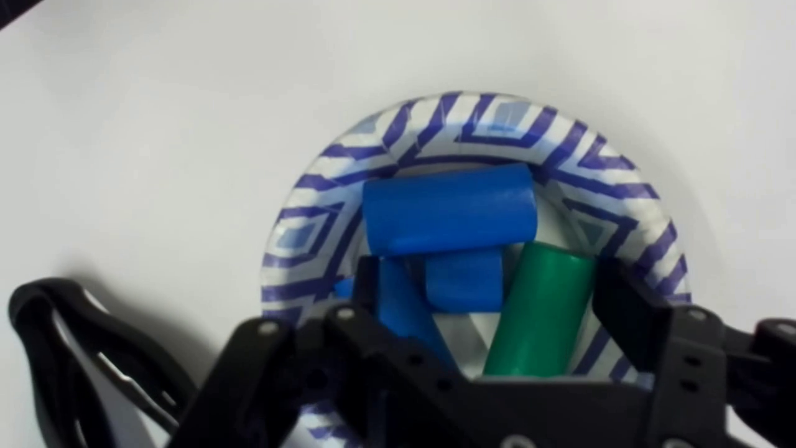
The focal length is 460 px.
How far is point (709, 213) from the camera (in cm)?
17.9
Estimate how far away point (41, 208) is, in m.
0.22
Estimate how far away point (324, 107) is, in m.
0.20
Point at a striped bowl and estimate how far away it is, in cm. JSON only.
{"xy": [498, 125], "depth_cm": 14.6}
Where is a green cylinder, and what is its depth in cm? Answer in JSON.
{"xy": [541, 312], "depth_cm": 16.0}
